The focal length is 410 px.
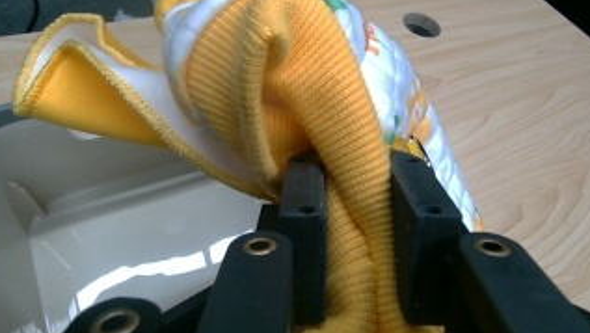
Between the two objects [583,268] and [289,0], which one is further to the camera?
[583,268]

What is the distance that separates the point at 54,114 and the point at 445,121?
0.359 m

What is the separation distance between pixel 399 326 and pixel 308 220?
1.29 inches

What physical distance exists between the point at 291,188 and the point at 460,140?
1.133 ft

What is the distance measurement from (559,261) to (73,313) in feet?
1.189

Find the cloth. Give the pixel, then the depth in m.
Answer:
(291, 56), 0.088 m

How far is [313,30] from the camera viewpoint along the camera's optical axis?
0.086 meters

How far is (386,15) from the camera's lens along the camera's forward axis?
0.490 meters

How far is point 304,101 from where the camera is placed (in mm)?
90

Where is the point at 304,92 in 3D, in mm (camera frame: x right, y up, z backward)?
(2, 16, -89)

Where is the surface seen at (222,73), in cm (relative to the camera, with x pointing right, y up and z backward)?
(-1.6, 2.1, -9.1)

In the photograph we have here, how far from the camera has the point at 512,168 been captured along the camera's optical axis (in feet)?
1.242

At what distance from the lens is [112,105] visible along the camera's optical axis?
0.125 meters

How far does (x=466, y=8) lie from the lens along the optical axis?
0.534 metres

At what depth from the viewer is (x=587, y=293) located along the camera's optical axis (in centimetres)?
31.4

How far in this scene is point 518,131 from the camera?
410mm

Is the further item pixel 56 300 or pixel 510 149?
pixel 510 149

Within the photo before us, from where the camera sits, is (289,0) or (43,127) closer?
(289,0)
